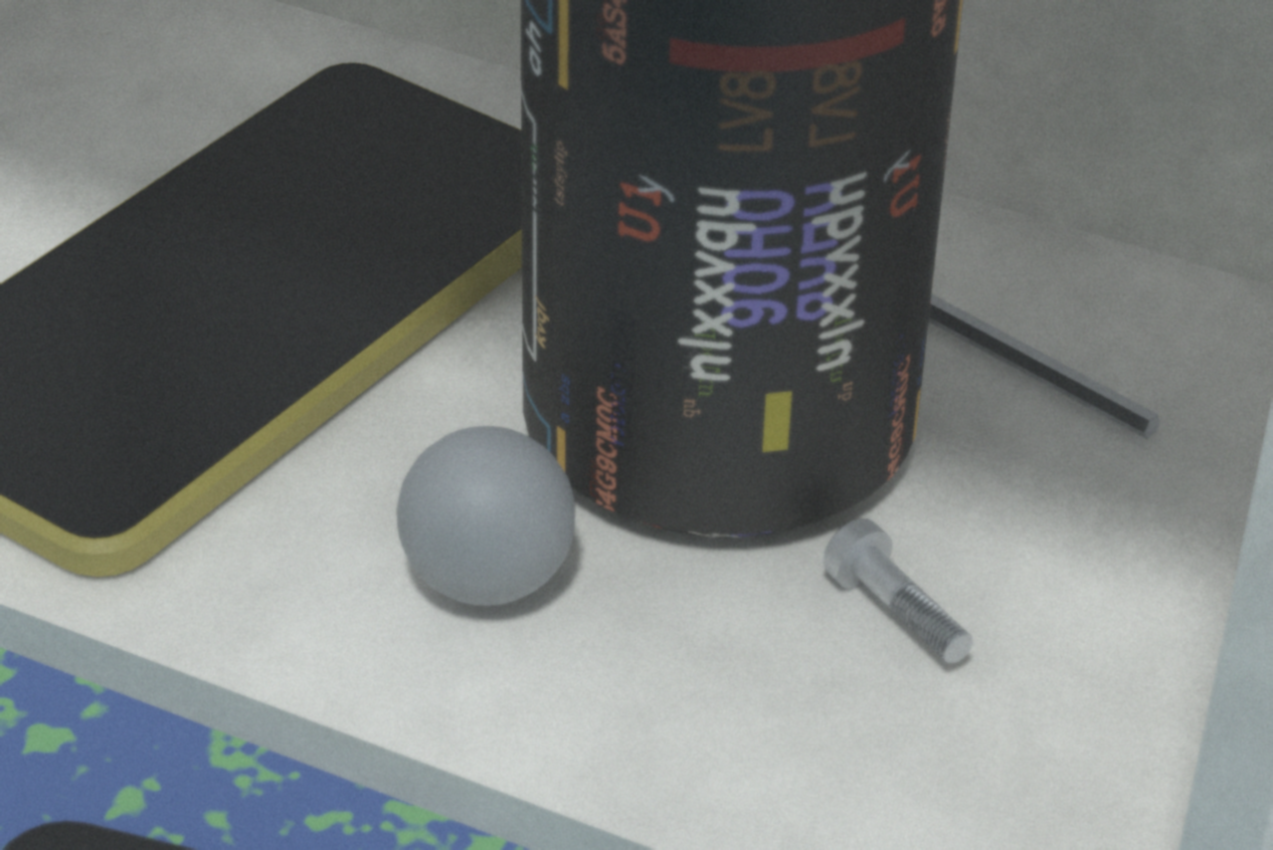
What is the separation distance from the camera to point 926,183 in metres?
0.460

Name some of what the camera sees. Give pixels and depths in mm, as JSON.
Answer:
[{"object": "phone", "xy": [242, 308], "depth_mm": 525}]

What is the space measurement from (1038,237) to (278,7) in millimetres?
172

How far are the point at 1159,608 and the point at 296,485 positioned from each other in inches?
5.80

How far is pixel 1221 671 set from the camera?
367mm

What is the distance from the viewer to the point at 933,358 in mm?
531

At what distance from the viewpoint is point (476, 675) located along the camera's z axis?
0.466 m

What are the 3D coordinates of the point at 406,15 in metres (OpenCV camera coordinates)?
(-0.048, -0.085, 0.607)

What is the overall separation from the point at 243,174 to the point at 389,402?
0.066 m

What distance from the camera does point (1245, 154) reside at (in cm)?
53.7

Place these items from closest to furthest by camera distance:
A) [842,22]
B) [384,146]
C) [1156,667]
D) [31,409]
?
[842,22] < [1156,667] < [31,409] < [384,146]

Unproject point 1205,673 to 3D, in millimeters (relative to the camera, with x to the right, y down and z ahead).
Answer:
(92, 40, 470)

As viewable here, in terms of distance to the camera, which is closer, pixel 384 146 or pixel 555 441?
pixel 555 441

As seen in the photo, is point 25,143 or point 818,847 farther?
point 25,143

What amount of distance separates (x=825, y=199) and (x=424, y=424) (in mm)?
102

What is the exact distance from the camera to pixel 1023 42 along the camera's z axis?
0.544 meters

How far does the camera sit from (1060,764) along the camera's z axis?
454 millimetres

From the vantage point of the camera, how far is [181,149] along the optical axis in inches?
22.74
